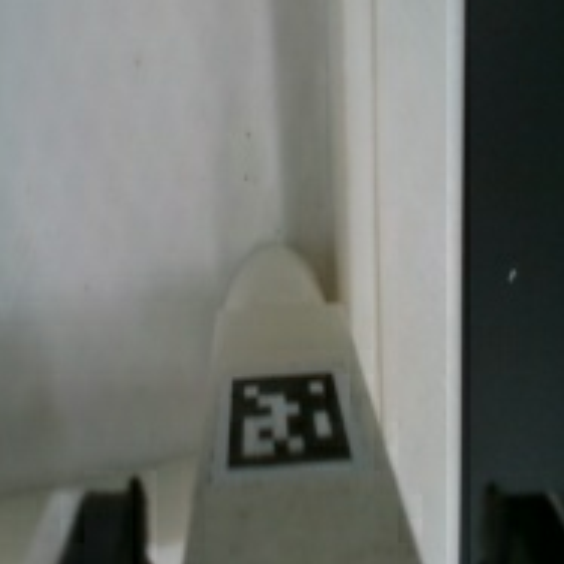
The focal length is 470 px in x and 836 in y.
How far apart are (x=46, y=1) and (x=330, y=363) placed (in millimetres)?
91

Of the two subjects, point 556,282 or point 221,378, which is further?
point 556,282

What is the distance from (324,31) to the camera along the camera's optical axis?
0.427 feet

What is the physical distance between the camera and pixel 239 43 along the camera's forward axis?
129 millimetres

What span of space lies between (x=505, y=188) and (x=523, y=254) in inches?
0.56

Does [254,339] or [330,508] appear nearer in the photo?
[330,508]

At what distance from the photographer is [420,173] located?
0.372 ft

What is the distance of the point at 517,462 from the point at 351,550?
0.386 ft

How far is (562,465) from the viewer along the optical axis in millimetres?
164

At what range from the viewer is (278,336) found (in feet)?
0.353

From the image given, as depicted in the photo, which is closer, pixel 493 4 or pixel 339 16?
pixel 339 16

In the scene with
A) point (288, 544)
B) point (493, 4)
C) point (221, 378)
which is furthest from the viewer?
point (493, 4)

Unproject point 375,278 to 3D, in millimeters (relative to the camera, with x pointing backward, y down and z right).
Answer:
(-117, 0, 23)

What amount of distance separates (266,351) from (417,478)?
0.165 feet

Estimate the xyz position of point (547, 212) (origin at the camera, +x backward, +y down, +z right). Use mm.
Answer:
(-148, -12, 82)

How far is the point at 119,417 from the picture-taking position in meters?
0.144

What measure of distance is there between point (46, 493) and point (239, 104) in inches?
3.44

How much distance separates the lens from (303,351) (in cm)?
10.3

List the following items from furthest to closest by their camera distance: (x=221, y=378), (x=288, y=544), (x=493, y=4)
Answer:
(x=493, y=4) → (x=221, y=378) → (x=288, y=544)

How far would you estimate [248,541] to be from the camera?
69mm

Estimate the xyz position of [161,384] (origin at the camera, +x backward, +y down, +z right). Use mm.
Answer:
(-143, 17, -36)

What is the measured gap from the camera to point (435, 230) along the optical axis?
11.6 cm

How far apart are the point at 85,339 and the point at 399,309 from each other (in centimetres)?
8.9
